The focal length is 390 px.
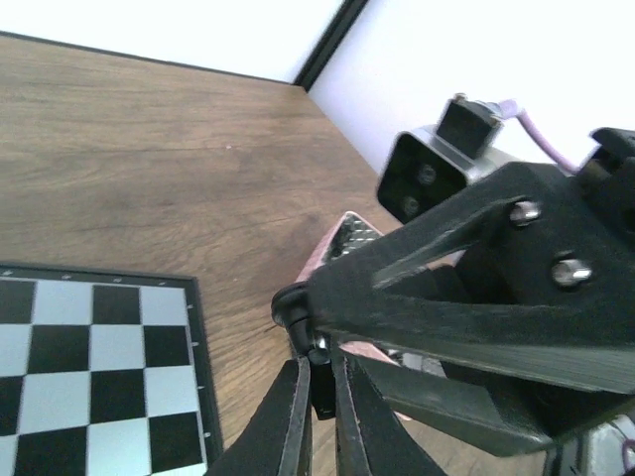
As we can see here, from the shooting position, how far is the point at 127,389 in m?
0.239

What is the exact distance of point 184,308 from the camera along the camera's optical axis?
29.7cm

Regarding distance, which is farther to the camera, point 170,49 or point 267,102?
point 267,102

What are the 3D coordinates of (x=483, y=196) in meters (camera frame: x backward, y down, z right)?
(-0.110, -0.013, 0.046)

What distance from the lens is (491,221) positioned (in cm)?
11.3

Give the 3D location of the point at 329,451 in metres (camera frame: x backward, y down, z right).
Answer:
(-0.309, 0.168, 0.007)

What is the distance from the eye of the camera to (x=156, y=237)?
0.346 m

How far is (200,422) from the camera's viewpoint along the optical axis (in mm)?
251

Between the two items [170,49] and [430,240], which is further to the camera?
[170,49]

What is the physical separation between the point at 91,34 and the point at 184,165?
235mm

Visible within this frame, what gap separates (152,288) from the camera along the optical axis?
0.961 feet

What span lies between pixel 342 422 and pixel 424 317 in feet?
0.105

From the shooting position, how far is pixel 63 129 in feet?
1.188

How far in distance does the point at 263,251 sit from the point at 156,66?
1.038ft

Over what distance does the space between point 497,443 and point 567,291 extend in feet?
0.178

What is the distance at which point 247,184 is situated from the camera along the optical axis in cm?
47.2

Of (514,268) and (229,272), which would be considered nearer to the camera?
(514,268)

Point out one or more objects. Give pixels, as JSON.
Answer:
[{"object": "pink tray", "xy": [327, 260]}]
